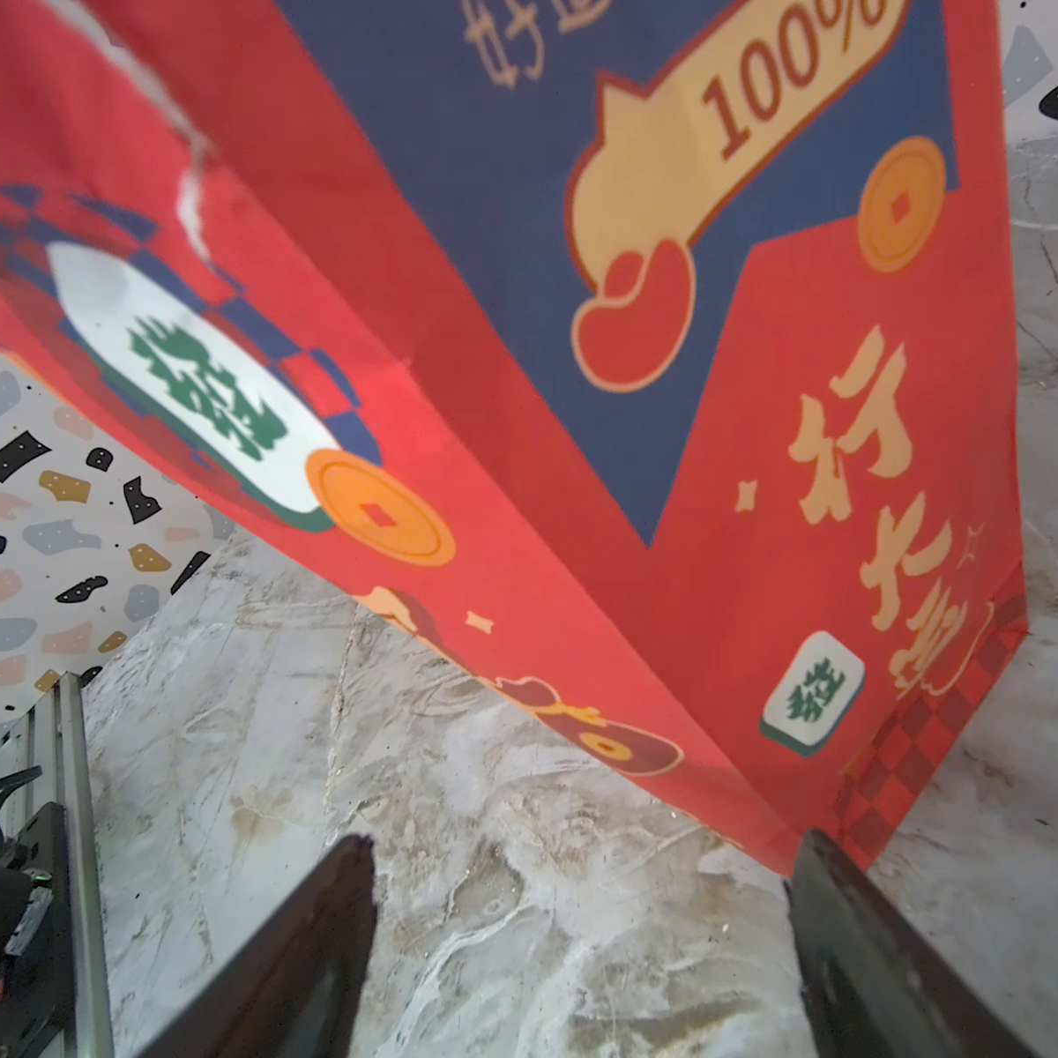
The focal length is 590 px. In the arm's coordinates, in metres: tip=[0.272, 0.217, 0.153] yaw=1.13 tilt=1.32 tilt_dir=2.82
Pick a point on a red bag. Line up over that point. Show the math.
Red bag: pixel (539, 295)
Where the gripper would land: (791, 1033)
Gap right in the image: about 0.028 m, ignoring height (the point only appears left of the landing spot because of the viewpoint)
Gap up in the image: about 0.032 m
Image right, in the arm's axes = (cos(yaw), sin(yaw)) = (cos(1.13), sin(1.13)) = (0.427, 0.904)
Image up, in the arm's axes = (-sin(yaw), cos(yaw)) = (-0.904, 0.427)
Move = gap right * image right + gap up * image up = 0.028 * (0.427, 0.904) + 0.032 * (-0.904, 0.427) = (-0.017, 0.039) m
Goal = tip + move = (0.272, 0.217) + (-0.017, 0.039) = (0.255, 0.256) m
Distance to move = sqrt((-0.017)^2 + 0.039^2) = 0.043 m
Lined up already (within 0.02 m)? 0.043 >= 0.02, so no
